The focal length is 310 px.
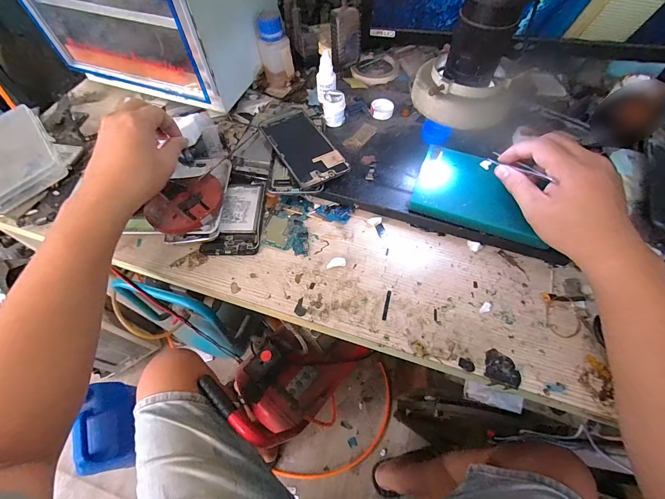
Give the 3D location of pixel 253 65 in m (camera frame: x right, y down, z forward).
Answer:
(-0.136, -0.315, 0.530)

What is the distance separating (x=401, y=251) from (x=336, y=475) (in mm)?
800

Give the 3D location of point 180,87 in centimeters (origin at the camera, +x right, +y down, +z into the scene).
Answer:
(-22.9, -24.5, 46.7)

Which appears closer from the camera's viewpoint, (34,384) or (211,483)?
(34,384)

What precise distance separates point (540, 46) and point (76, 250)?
67.3 centimetres

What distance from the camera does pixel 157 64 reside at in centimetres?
44.2

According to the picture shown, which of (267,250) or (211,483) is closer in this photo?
(267,250)

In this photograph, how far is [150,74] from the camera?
1.524 ft

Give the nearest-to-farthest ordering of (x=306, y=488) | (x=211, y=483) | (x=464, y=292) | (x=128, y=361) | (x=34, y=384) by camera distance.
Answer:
(x=34, y=384), (x=464, y=292), (x=211, y=483), (x=306, y=488), (x=128, y=361)

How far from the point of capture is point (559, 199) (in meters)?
0.293

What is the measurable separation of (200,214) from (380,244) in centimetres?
22.5

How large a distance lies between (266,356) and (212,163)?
1.234 ft

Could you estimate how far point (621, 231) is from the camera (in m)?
0.271

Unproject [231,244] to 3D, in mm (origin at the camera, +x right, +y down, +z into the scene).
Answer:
(-128, -6, 390)

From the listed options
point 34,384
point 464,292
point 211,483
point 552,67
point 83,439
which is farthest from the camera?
point 83,439

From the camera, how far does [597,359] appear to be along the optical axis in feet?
1.026

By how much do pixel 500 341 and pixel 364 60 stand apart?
54.8 centimetres

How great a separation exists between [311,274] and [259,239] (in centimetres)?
8.3

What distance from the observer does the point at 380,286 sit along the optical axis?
0.361 metres

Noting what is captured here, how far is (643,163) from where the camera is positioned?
0.396 m

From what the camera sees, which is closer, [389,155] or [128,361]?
[389,155]

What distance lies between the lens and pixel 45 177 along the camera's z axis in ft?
1.376

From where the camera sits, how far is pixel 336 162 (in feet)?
1.360
